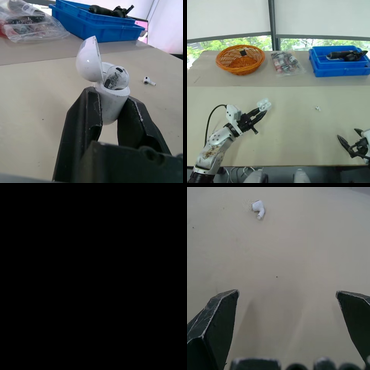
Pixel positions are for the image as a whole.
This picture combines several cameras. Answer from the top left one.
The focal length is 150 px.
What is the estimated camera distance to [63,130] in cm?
6.8

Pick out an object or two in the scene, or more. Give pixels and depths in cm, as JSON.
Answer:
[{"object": "earbud case", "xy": [114, 91], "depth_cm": 7.5}]

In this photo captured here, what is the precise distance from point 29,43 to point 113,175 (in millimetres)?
378

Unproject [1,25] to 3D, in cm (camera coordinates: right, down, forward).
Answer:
(-20.1, -14.7, 33.6)

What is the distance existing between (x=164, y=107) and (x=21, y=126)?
22.5 centimetres

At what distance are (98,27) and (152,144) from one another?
0.419 m

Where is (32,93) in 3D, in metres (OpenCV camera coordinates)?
(-0.084, 0.004, 0.216)

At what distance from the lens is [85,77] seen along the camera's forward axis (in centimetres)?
7.6

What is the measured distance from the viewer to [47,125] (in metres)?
0.173

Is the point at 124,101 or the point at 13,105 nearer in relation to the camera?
the point at 124,101

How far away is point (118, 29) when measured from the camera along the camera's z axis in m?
0.513

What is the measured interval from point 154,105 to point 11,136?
217 mm

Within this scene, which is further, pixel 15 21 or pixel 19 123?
pixel 15 21

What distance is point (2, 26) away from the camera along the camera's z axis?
0.335m

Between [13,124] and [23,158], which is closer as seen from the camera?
[23,158]

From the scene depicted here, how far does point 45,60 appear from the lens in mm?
312

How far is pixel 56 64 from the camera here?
0.304m

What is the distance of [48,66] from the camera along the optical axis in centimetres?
29.2
